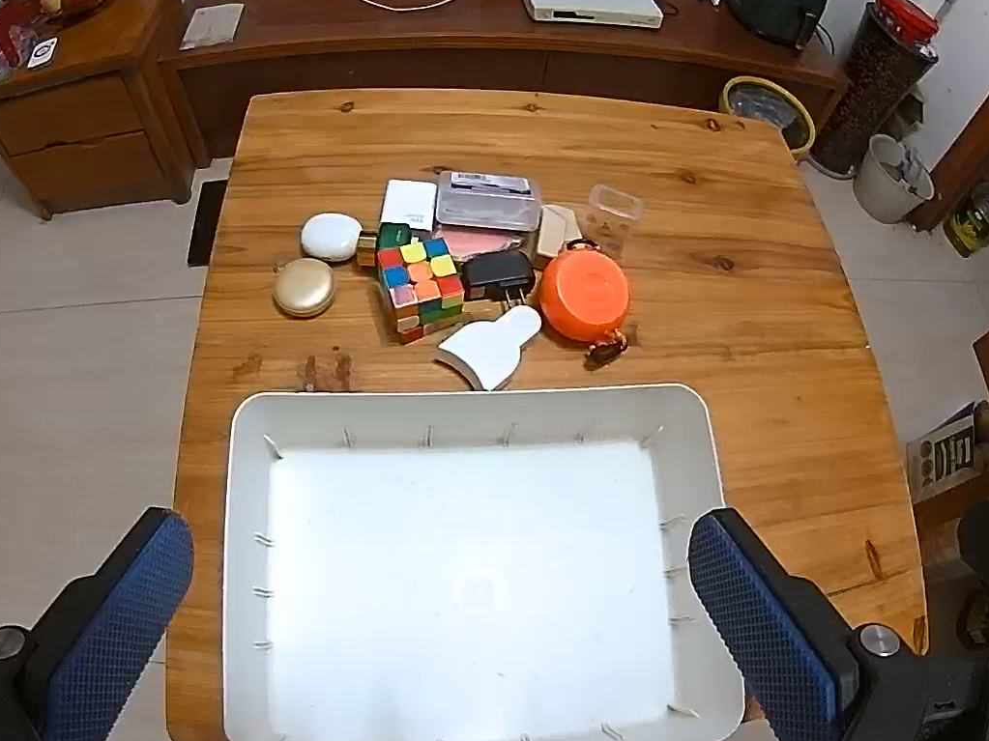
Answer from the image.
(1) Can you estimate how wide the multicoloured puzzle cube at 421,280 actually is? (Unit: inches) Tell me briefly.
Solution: About 2 inches, judging by the image.
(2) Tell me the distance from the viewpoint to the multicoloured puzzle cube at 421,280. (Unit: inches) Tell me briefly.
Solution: Roughly 17 inches.
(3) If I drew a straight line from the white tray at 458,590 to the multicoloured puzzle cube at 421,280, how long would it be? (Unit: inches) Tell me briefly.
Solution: I get 9 inches.
